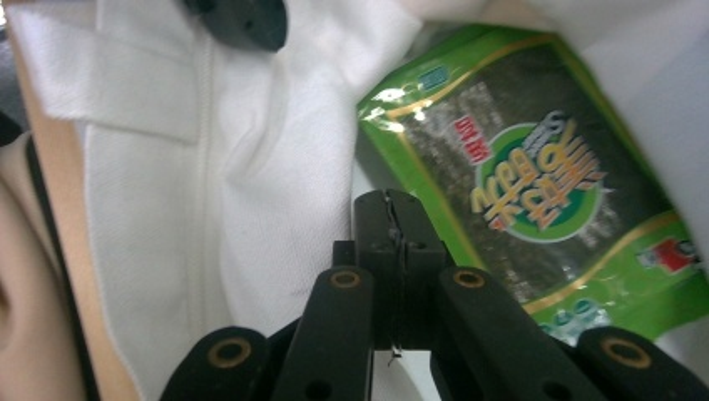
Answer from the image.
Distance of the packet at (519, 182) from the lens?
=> I'd estimate 14.7 cm.
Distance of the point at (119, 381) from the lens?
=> I'd estimate 16.1 cm.
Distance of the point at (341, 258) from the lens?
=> I'd estimate 8.5 cm.
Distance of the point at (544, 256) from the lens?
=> I'd estimate 14.0 cm.
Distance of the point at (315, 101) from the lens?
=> I'd estimate 10.2 cm.
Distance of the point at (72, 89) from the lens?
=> I'd estimate 8.8 cm.
